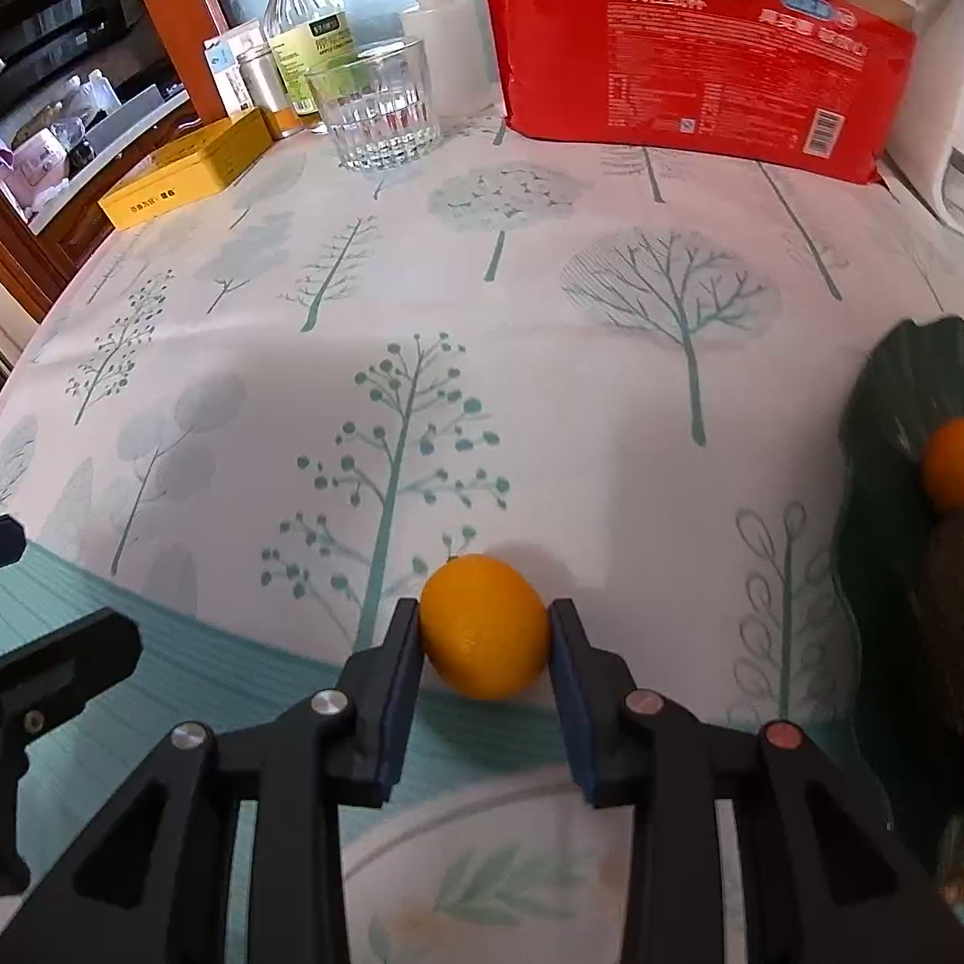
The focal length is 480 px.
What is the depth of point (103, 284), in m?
0.286
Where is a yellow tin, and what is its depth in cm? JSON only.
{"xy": [187, 175], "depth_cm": 29.0}
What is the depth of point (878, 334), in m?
0.156
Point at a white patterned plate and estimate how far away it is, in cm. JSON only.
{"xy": [475, 871], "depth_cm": 10.1}
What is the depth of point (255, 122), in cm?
31.3
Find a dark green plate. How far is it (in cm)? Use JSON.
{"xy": [880, 436], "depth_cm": 11.6}
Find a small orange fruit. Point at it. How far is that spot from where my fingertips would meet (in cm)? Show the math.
Where the fingertips would meet: pixel (488, 618), depth ≈ 12.9 cm
Small orange fruit: pixel (485, 626), depth ≈ 10.7 cm
Ahead = object depth - fingertip depth = 10.7 - 12.9 = -2.2 cm
Right of the fingertips ≈ -0.1 cm
Down from the fingertips ≈ -0.4 cm
Straight-line distance = √(ahead² + right² + down²) = √((-2.2)² + (-0.1)² + (-0.4)²) = 2.2 cm
